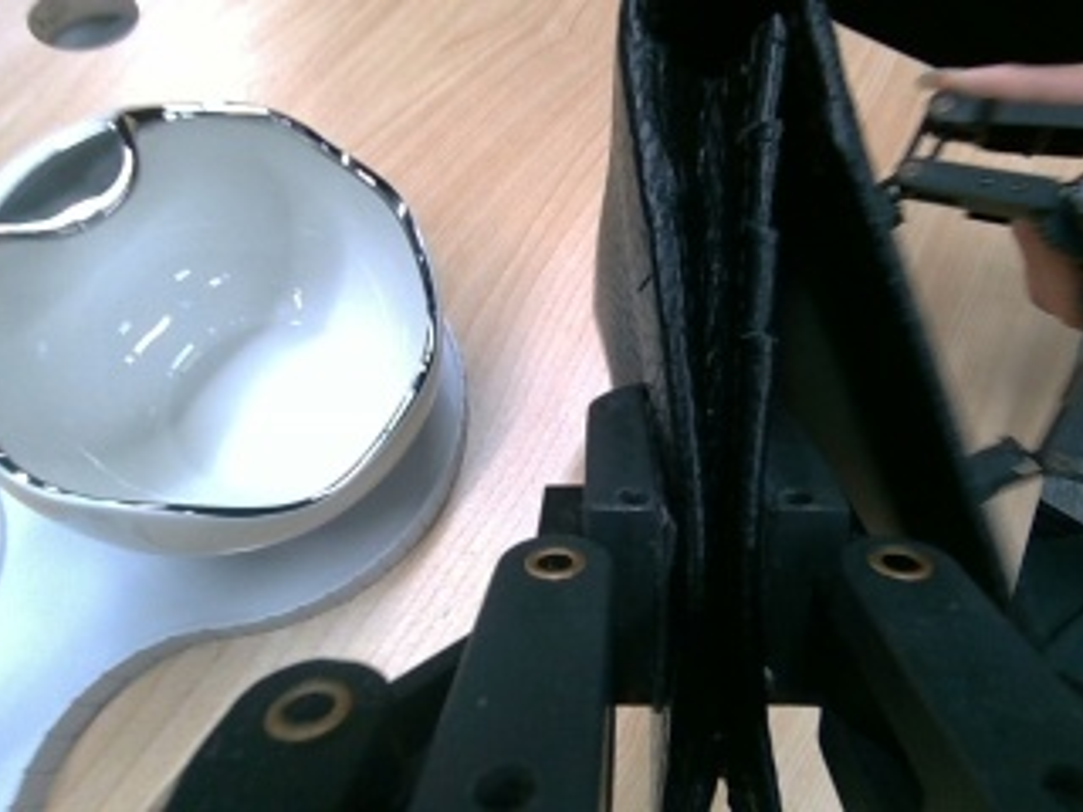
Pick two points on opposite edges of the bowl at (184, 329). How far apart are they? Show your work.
Real span ≈ 12.6 cm
Opposite edges: (127, 109), (237, 549)
Span in the image = √((237 − 127)² + (549 − 109)²) = 454 px
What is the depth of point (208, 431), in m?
0.266
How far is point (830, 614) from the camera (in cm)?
7.3
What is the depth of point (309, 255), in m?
0.275
